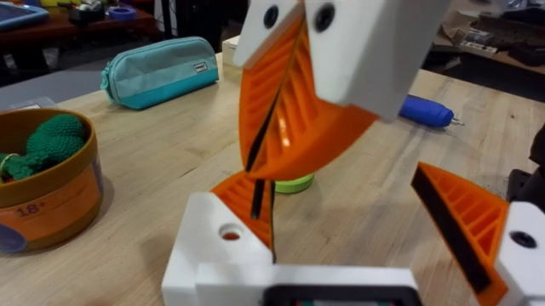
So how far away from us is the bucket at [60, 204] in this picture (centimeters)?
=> Approximately 29.5 cm.
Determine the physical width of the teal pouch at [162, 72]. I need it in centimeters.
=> Approximately 10.2 cm.
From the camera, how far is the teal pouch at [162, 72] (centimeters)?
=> Approximately 57.1 cm.
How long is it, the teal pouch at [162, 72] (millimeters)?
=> Approximately 228 mm.
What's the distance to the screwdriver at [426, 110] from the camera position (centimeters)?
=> Approximately 58.2 cm.
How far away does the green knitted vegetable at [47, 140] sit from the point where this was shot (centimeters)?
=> Approximately 31.2 cm.
